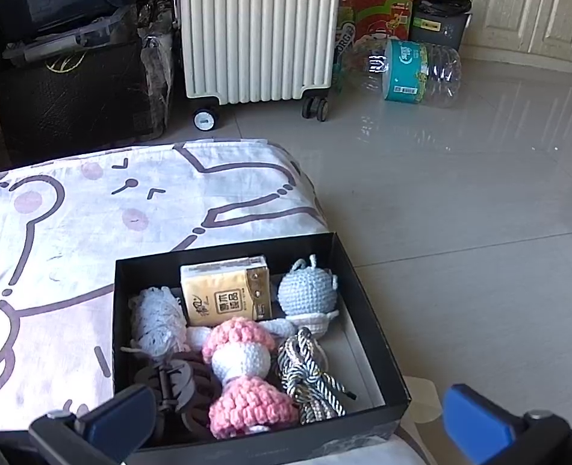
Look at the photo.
Seen from the camera, point 403,92 lies at a depth of 115 cm.
For point 117,303 versus point 147,61, the deeper object is point 147,61.
As far as I can tell, point 29,276 is 44 cm from the camera.
Point 518,44 lies at roughly 159 cm from the camera.
The camera sees point 472,87 at a depth of 135 cm.
